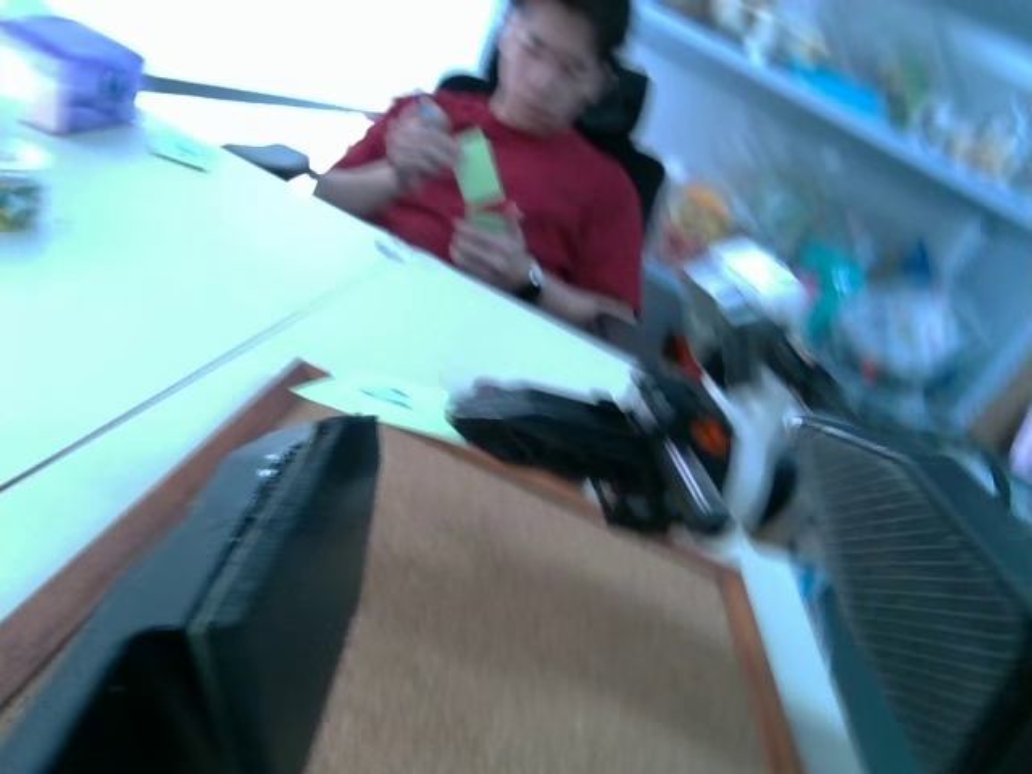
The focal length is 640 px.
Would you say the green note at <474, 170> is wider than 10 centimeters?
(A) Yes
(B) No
B
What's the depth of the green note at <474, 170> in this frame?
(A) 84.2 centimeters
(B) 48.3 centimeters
A
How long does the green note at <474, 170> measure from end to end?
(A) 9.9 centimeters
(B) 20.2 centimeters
A
